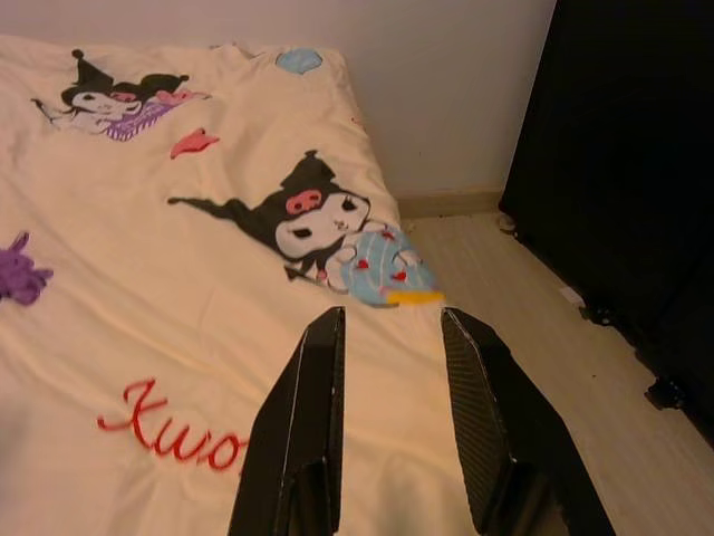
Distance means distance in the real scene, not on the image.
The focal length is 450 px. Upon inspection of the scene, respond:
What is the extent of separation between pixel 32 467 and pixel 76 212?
30.9 centimetres

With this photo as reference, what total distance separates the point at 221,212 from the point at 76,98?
0.44m

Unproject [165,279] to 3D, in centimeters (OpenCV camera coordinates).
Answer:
(-17.9, 1.6, 42.6)

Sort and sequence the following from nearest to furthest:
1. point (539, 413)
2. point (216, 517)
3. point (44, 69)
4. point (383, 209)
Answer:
point (539, 413) < point (216, 517) < point (383, 209) < point (44, 69)

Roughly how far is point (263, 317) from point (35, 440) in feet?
0.57

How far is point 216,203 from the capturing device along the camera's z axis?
52.6cm

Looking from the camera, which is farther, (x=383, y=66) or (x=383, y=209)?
(x=383, y=66)

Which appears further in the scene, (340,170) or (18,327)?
(340,170)

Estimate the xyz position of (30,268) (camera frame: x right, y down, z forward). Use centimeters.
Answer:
(-29.5, 0.5, 40.9)

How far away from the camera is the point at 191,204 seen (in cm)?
52.1

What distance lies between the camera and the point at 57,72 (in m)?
0.81

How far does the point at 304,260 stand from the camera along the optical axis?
0.45 metres

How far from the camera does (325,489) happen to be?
6.8cm

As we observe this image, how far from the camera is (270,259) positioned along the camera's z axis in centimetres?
45.1

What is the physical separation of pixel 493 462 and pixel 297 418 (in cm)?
3.2

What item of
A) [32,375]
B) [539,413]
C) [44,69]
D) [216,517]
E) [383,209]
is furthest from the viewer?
[44,69]

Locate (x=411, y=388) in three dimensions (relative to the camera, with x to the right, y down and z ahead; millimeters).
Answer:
(40, 91, 331)

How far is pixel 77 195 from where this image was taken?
53.3cm

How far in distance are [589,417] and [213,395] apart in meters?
0.79

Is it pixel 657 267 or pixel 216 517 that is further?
pixel 657 267

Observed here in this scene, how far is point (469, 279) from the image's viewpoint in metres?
1.13

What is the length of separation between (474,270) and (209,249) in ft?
2.70

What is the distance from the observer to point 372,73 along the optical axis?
3.198 feet
